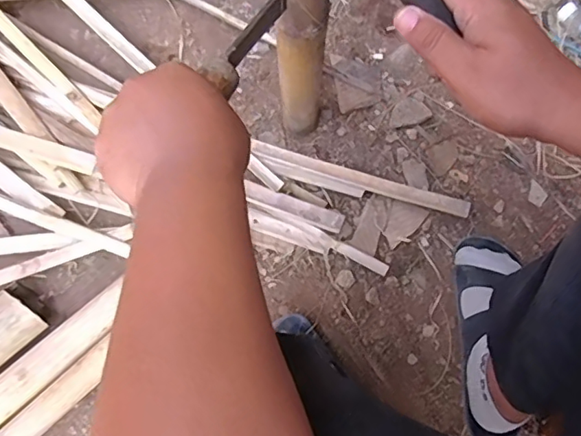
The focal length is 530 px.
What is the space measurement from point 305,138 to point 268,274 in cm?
20.8

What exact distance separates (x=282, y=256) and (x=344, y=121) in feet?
0.736

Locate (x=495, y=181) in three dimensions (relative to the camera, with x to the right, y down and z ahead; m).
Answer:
(0.307, -0.054, 0.762)

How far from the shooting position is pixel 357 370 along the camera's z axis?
715 millimetres

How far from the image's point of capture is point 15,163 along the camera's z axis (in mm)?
776

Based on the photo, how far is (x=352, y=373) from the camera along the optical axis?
2.331ft

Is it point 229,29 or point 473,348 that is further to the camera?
point 229,29

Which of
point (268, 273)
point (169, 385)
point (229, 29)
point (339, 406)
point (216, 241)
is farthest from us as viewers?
point (229, 29)

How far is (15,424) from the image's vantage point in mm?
680

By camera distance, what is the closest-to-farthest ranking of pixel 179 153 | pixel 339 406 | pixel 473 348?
pixel 179 153 < pixel 339 406 < pixel 473 348

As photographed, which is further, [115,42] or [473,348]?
[115,42]

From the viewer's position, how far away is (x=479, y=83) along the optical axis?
0.981 ft

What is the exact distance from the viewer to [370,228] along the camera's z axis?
0.735 metres

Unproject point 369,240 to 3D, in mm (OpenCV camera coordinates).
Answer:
(112, 31, 735)

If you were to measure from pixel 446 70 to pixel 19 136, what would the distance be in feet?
2.001

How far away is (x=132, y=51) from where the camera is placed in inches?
30.66

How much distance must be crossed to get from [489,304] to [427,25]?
1.387 ft

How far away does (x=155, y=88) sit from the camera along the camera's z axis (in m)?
0.337

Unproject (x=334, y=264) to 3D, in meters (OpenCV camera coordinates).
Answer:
(0.061, 0.063, 0.722)

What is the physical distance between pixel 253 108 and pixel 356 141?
0.543 feet

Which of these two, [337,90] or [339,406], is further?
[337,90]

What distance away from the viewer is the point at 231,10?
85.1 centimetres

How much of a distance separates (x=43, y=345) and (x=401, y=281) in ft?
1.490
